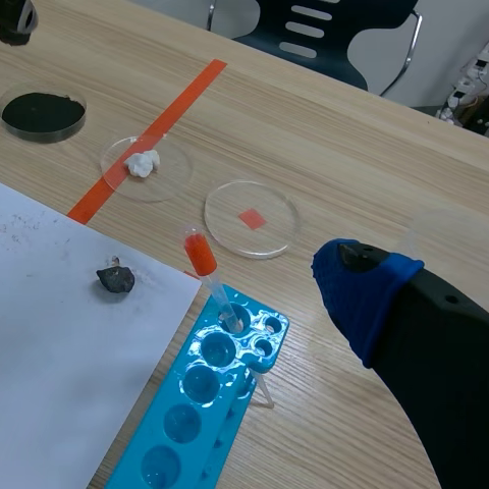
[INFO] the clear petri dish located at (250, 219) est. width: 9.1cm
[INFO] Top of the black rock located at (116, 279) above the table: 1.8cm
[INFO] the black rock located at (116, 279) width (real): 2.7cm
